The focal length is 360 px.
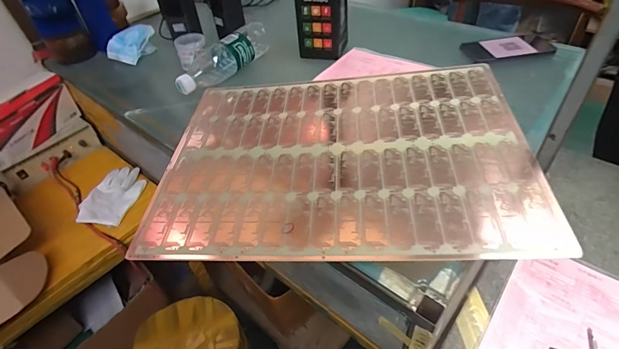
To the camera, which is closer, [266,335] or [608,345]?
[608,345]

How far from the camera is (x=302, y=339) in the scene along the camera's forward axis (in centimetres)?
94.6

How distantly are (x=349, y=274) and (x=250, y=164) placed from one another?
0.714 feet

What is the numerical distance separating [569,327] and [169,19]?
3.023ft

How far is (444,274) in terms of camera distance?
38.2 cm

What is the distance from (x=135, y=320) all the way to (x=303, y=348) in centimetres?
41.8

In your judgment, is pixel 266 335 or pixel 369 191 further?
pixel 266 335

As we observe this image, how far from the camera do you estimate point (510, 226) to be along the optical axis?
0.396m

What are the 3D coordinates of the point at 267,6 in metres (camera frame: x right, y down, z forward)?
(-0.118, -0.472, 1.013)

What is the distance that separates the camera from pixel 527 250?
0.375 meters

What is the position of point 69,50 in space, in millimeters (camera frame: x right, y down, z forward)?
(-532, -274, 798)

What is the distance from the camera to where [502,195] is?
425 mm

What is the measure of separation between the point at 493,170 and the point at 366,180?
0.519 feet

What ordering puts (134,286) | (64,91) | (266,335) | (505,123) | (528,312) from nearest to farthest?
(505,123), (528,312), (64,91), (134,286), (266,335)

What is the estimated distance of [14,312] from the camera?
54.5 cm

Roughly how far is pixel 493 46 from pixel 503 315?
490 mm

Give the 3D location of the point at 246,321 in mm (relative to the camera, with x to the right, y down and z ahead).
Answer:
(-186, 435, 1072)

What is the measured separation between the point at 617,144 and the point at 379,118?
2.533 ft

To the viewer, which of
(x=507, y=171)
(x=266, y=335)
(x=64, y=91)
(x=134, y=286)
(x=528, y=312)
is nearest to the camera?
(x=507, y=171)

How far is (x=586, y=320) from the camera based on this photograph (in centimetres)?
56.2

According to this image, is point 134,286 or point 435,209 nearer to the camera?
point 435,209

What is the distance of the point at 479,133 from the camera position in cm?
49.9

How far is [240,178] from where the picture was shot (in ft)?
1.646
